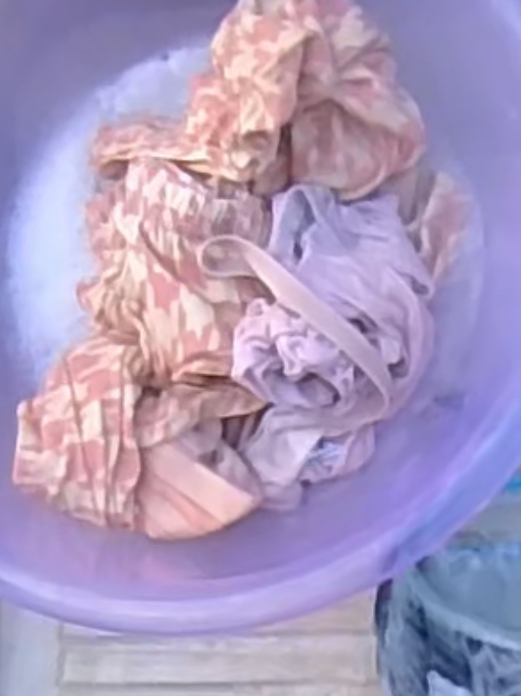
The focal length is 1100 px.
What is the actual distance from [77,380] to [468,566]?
7.55 inches

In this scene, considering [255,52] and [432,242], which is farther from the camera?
[432,242]

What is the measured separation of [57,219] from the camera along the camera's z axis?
1.849 feet

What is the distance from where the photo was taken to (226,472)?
0.492 meters

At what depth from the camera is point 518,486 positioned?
49.2 cm

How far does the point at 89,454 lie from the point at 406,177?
7.44 inches

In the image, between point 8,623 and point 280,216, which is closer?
point 280,216

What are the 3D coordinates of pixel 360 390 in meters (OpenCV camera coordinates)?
(0.043, 0.018, 0.469)

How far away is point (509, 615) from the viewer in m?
0.467

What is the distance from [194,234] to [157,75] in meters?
0.127

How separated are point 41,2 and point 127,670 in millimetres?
321

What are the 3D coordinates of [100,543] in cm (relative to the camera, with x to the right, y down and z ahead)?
(-7.1, 8.7, 48.8)

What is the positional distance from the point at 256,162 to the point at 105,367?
11.0 centimetres

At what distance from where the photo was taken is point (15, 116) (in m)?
0.560

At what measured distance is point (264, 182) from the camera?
0.496 meters

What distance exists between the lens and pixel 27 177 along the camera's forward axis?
566mm

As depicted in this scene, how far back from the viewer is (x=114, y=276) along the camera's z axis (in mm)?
495

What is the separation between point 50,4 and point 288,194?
164mm

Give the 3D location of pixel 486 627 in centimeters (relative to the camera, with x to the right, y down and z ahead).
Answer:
(9.7, 11.9, 46.2)

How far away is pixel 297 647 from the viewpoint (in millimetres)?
499
